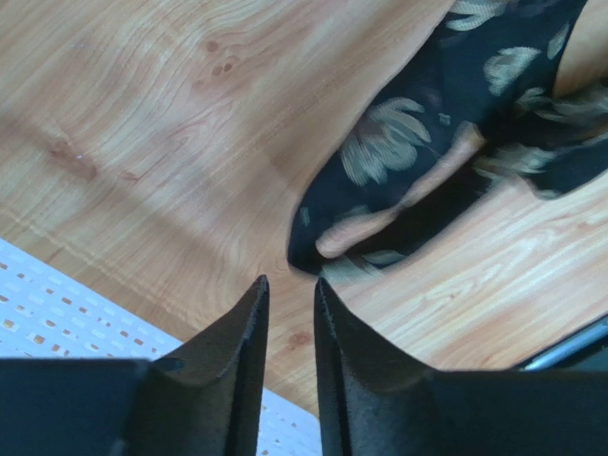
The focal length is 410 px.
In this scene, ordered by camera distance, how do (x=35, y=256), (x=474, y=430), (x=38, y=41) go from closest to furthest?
(x=474, y=430), (x=38, y=41), (x=35, y=256)

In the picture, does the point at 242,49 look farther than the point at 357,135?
No

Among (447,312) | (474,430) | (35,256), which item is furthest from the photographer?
(447,312)

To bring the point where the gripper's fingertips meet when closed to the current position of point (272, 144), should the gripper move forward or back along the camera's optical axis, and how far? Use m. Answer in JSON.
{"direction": "forward", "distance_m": 0.065}

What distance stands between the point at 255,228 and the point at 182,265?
49mm

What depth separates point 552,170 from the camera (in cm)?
21.1

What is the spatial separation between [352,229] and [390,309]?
0.207ft

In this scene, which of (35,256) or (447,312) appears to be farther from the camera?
(447,312)

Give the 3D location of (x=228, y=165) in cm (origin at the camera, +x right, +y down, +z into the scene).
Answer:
(-4.0, -3.3, 21.6)

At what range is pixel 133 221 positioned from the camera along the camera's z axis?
224mm

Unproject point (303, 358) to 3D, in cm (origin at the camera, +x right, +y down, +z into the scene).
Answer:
(0.0, 8.6, 27.2)

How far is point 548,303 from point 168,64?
0.27 metres

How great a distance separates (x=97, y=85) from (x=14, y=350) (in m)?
0.17

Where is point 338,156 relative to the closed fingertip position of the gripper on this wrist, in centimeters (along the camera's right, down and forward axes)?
(2.3, -5.8, 6.9)

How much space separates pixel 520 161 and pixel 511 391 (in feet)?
0.67

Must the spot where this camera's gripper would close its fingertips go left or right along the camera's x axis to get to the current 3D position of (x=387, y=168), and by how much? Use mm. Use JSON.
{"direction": "right", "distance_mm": 49}

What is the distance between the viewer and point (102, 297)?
0.770ft

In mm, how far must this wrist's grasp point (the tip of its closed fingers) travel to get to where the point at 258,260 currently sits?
94

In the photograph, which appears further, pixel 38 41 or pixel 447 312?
pixel 447 312

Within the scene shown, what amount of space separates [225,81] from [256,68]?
0.02m

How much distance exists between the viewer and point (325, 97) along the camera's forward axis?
0.680 ft

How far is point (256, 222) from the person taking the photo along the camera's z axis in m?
0.23

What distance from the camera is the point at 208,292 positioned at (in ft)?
0.81

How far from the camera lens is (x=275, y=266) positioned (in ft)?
0.80

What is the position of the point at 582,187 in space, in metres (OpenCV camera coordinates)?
(0.161, -0.023, 0.241)

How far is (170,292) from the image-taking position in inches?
9.59

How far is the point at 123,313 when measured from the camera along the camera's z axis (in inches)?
9.46
